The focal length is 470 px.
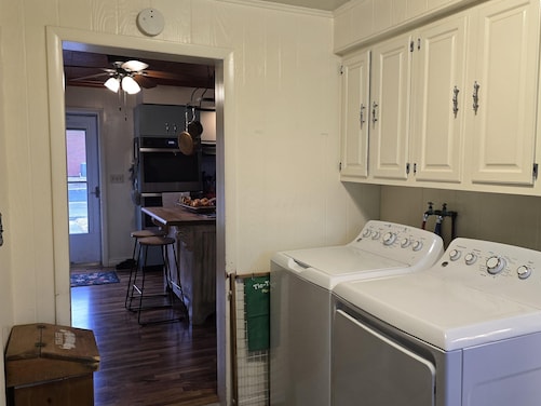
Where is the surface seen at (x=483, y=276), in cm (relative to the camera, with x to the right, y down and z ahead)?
(79, 27, 169)

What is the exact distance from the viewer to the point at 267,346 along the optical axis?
8.48ft

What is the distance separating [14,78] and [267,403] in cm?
208

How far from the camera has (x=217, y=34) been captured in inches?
95.5

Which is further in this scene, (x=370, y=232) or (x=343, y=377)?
(x=370, y=232)

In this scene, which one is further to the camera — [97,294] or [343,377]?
[97,294]

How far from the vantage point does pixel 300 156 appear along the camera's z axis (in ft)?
8.68

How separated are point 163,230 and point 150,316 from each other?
839mm

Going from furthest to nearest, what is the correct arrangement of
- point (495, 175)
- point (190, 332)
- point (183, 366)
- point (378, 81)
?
point (190, 332) > point (183, 366) > point (378, 81) > point (495, 175)

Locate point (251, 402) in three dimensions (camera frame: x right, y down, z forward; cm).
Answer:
(-11, 111, 262)

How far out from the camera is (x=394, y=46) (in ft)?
7.21

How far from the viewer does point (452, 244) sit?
190 centimetres

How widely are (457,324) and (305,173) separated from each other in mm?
1506

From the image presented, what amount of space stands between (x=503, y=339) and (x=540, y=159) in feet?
2.04

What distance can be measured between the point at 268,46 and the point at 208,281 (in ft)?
7.12

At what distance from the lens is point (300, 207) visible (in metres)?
2.67

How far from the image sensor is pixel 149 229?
17.1 ft

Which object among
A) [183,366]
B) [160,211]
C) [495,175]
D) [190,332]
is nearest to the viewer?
[495,175]

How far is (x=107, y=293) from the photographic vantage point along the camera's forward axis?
497 centimetres

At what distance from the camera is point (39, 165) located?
2133 millimetres

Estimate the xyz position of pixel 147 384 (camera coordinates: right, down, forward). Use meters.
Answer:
(-0.76, 1.13, 2.95)

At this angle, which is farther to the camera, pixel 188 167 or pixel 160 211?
pixel 188 167

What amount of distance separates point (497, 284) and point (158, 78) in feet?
14.5
